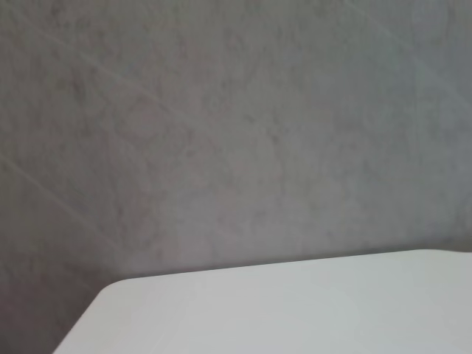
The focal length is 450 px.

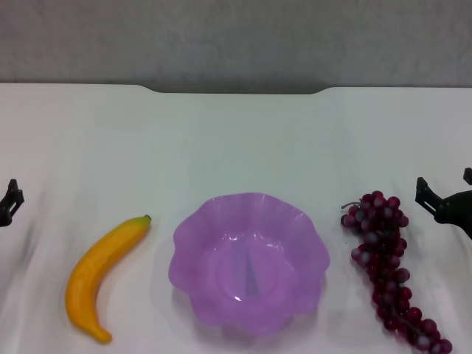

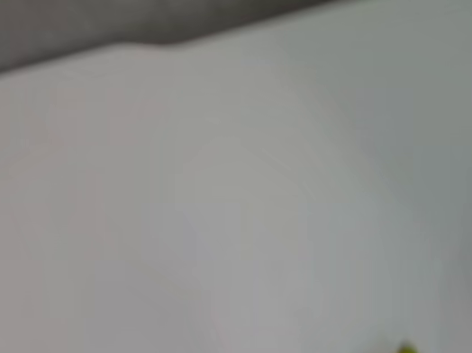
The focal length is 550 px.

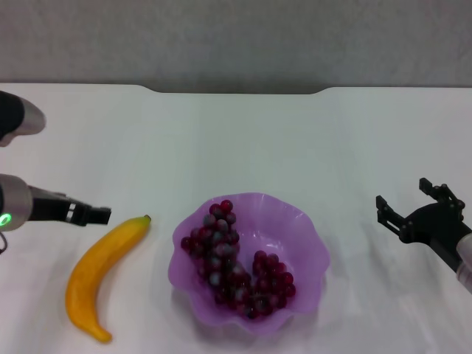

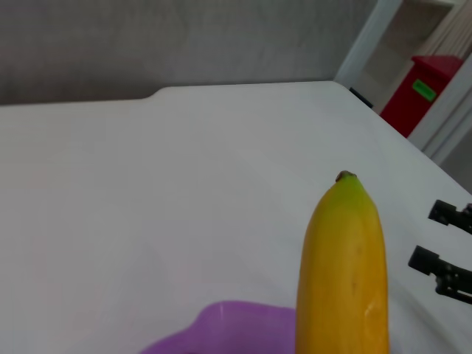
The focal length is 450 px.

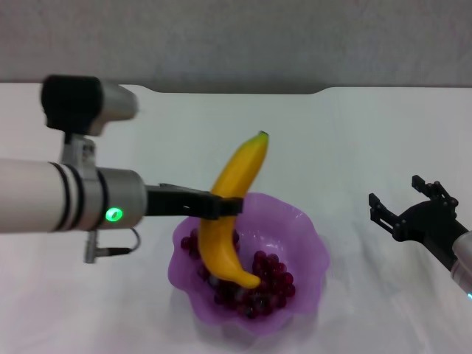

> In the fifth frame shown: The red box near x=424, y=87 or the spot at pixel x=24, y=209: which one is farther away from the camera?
the red box near x=424, y=87
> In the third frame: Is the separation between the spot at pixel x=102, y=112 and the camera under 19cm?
no
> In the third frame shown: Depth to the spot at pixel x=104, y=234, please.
36.2cm
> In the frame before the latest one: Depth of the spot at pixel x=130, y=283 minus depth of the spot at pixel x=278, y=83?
-43.3cm
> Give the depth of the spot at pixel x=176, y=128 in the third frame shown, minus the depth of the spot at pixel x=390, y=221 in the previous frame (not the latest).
-20.8cm
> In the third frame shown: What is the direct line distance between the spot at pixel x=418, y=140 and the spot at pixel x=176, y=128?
18.0cm
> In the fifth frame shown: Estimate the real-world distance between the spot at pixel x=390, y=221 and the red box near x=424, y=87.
135.0cm
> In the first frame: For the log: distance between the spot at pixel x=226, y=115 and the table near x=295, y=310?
21.8cm
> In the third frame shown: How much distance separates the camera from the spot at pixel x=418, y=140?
40.0cm
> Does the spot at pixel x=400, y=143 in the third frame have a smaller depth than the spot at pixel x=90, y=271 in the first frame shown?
yes
